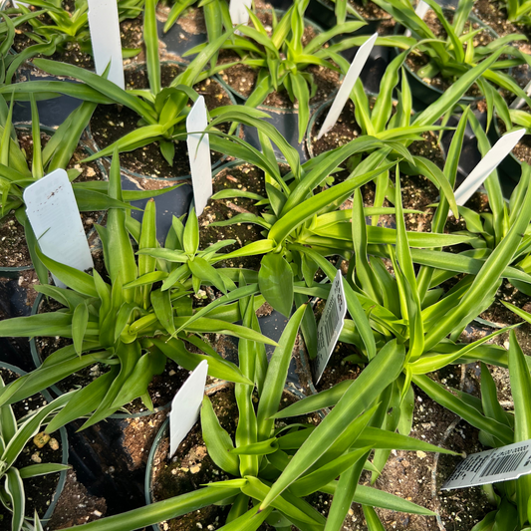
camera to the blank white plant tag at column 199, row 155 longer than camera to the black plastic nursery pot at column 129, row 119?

no

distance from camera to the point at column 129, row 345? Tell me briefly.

Roughly 43.4 centimetres.

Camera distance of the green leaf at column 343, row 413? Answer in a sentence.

It's roughly 38.1 centimetres from the lens.

